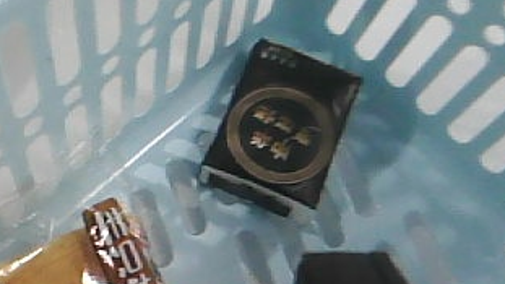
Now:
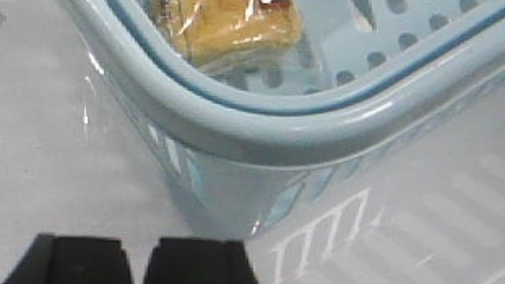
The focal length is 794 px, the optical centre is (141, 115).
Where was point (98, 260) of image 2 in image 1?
on the gripper
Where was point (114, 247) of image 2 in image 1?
on the gripper
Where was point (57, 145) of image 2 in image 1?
out of view
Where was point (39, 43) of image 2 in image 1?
out of view
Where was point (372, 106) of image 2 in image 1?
out of view
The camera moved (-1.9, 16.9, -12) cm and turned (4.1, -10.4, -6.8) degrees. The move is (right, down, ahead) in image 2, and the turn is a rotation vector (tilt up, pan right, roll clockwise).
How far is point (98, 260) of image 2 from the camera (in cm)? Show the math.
Same point in image 1: it moves with the camera, so can't triangulate
Depth ≈ 10.8 cm
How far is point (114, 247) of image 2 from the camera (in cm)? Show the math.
Same point in image 1: it moves with the camera, so can't triangulate
Depth ≈ 11.2 cm
